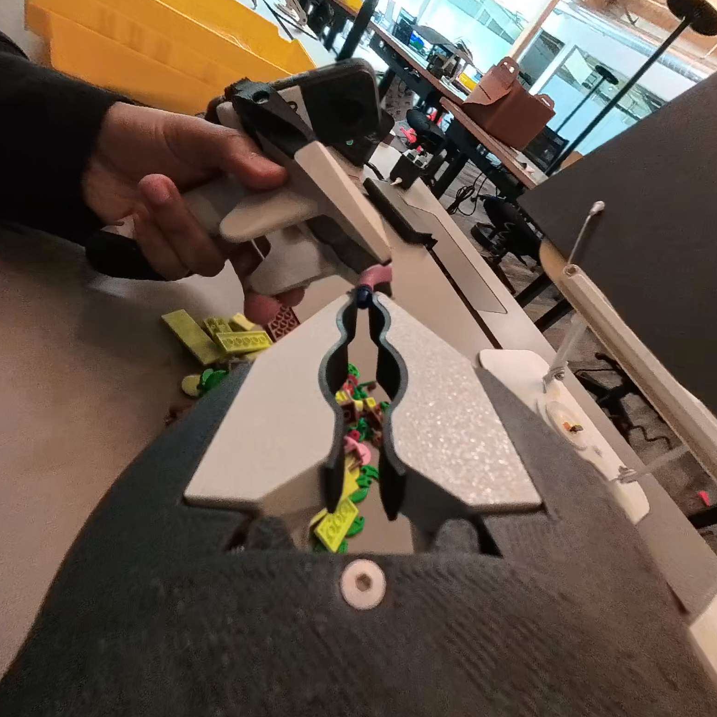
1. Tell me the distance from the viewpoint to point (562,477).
2.7 inches
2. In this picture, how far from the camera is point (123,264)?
7.9 inches
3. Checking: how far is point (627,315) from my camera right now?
12.9 inches
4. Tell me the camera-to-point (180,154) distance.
7.3 inches
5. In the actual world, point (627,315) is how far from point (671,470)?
111.1 inches
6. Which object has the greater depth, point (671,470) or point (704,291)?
point (671,470)
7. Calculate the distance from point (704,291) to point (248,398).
15.2 inches
